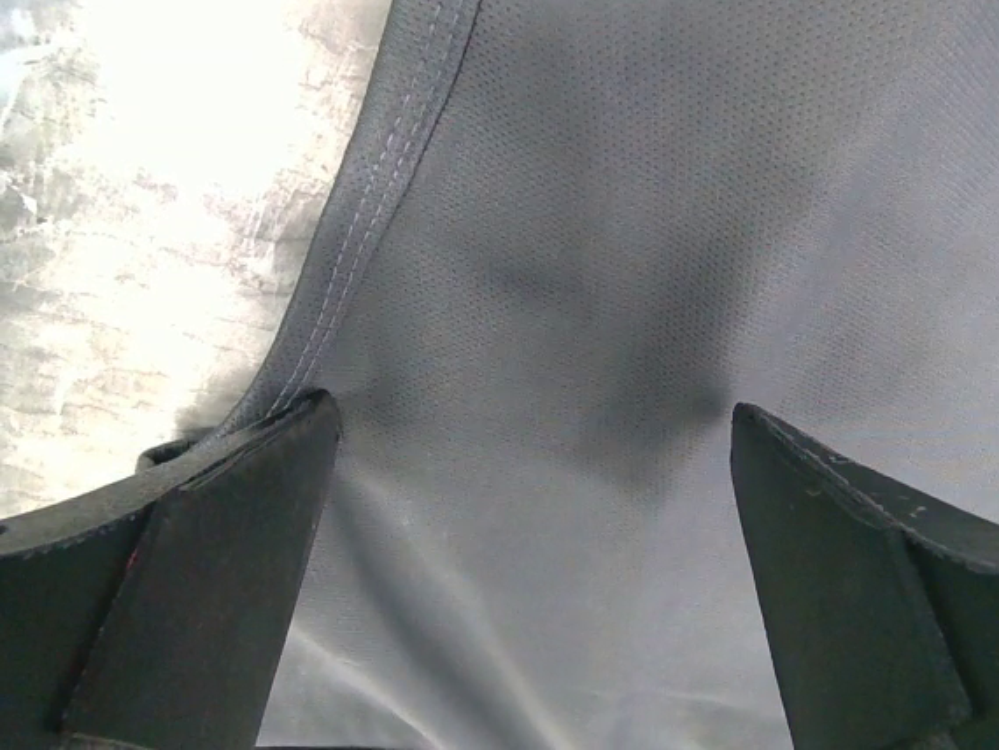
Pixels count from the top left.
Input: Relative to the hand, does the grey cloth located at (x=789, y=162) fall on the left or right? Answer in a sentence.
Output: I'd say right.
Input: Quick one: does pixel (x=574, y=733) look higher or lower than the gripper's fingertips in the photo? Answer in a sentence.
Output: Pixel (x=574, y=733) is lower in the photo.
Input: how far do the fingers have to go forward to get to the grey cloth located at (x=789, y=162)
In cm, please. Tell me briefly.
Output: Close to 3.2 centimetres.
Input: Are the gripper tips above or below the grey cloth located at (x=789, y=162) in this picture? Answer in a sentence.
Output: The gripper tips appear below the grey cloth located at (x=789, y=162) in the picture.
